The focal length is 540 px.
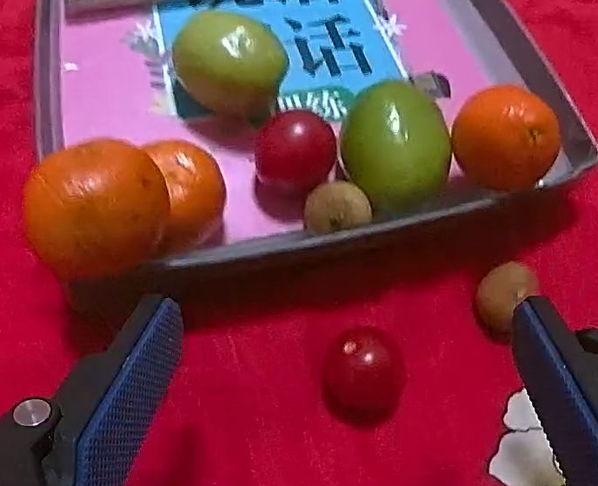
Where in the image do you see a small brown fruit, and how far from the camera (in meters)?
(504,294), 0.197 meters

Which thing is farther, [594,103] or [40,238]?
[594,103]

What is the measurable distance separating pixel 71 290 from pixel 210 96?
9.1 cm

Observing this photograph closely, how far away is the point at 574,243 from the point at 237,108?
16.4cm

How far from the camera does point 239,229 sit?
0.198 meters

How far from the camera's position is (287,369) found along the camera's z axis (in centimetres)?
18.3

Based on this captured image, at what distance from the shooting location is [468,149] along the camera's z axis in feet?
0.610

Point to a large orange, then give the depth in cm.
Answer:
[96,207], 12.8 cm

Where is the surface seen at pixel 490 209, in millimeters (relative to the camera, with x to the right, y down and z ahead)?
(73, -12, 197)

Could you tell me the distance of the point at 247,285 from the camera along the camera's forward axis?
0.627 ft

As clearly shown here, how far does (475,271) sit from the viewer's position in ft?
0.701

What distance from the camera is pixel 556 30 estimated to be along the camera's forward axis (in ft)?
0.946

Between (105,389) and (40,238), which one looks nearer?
(105,389)

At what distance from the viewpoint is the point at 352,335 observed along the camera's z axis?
0.588 ft

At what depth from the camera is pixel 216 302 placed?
0.186 m

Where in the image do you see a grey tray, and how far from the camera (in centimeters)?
[528,53], 24.0 centimeters

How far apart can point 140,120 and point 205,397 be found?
112mm

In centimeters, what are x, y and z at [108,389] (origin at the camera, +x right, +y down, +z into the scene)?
(-3.4, 2.7, 9.0)

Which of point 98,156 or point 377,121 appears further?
point 377,121

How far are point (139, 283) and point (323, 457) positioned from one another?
83 mm

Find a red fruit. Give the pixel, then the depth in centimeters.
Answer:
(363, 375), 17.3 centimeters
